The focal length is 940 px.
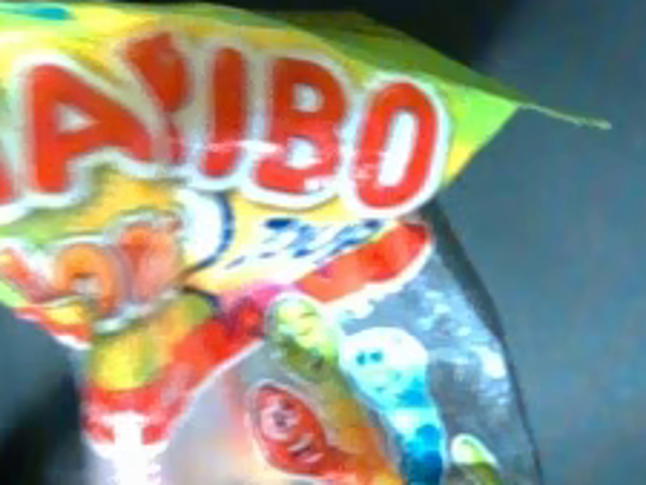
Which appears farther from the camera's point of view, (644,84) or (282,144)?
(644,84)

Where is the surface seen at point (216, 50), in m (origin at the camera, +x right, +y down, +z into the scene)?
(-0.016, -0.029, 0.139)

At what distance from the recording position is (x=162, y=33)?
0.134 m

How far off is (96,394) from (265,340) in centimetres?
3.7

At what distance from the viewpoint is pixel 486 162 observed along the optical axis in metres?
0.204

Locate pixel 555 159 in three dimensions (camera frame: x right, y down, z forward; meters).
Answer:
(0.051, -0.018, 0.205)

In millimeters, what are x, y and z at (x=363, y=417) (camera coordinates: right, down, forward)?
(8, 34, 181)

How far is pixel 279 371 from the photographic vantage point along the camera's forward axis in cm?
17.5

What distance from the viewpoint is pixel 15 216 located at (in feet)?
0.425

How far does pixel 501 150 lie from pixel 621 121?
0.091 feet

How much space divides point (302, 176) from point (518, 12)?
0.075 meters

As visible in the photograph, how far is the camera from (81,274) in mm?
138

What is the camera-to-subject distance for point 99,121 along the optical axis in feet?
0.429

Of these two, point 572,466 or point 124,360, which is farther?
point 572,466

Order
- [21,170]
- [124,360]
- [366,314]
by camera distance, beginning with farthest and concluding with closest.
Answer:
[366,314] → [124,360] → [21,170]

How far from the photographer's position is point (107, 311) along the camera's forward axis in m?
0.144

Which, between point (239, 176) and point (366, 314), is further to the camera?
point (366, 314)

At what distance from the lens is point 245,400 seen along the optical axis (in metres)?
0.170

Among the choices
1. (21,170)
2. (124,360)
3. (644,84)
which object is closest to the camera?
(21,170)

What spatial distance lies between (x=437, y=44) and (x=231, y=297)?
73mm

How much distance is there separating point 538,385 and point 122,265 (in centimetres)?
10.8

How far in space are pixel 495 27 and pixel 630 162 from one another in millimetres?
42

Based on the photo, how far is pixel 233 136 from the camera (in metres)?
0.145
